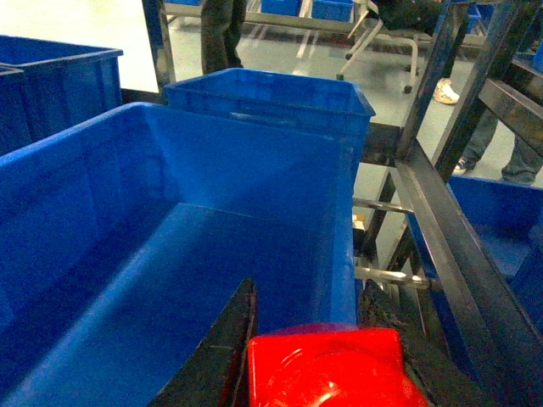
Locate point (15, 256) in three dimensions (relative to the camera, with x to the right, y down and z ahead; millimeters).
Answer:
(-257, 44, 333)

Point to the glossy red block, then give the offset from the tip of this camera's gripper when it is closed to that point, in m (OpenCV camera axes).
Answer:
(327, 369), offset (0.000, 0.007, -0.037)

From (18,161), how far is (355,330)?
357 mm

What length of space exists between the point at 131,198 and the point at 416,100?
699 mm

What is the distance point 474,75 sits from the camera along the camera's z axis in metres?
0.73

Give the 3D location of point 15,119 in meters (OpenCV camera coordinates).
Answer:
(-0.472, -0.167, 0.610)

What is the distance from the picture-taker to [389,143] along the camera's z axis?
2.972ft

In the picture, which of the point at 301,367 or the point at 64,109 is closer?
the point at 301,367

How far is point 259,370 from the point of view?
0.07 metres

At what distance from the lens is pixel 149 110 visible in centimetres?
50.1

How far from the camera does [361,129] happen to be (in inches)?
20.71

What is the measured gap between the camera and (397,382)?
62 millimetres

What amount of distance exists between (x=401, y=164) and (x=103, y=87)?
79.3 centimetres

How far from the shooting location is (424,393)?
63mm

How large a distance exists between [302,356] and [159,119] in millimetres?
502

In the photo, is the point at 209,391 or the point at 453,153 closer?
the point at 209,391

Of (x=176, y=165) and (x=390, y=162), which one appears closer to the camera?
(x=176, y=165)

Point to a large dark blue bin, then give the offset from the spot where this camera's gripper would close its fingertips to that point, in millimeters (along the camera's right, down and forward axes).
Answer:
(128, 253), offset (-211, 34, 360)

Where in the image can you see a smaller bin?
(271, 94)

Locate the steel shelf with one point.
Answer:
(441, 246)

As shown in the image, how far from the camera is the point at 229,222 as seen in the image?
1.773 feet
